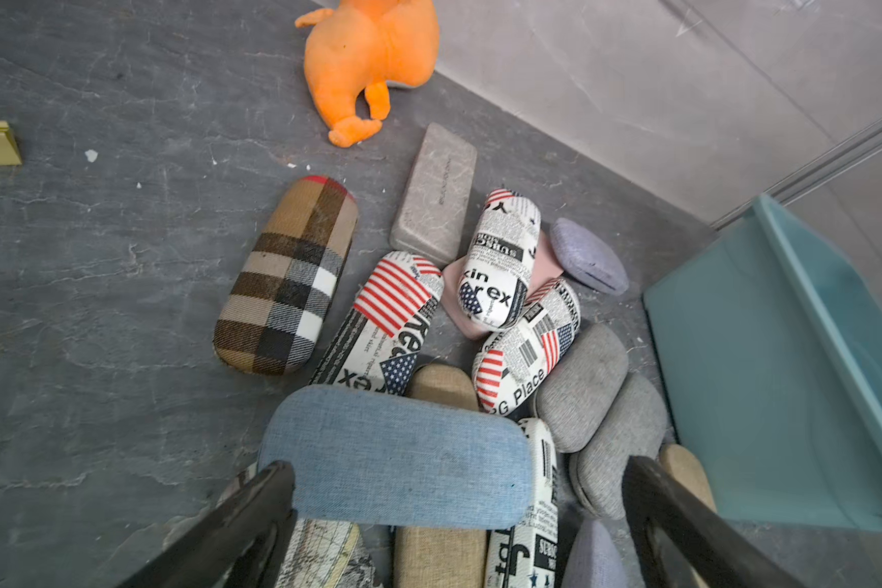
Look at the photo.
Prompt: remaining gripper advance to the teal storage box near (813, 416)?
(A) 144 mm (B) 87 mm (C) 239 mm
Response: (A) 144 mm

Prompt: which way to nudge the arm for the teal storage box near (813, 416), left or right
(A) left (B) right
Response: (B) right

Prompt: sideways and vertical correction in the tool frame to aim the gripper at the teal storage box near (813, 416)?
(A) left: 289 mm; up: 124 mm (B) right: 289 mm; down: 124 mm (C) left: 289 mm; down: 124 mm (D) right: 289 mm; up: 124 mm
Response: (B) right: 289 mm; down: 124 mm

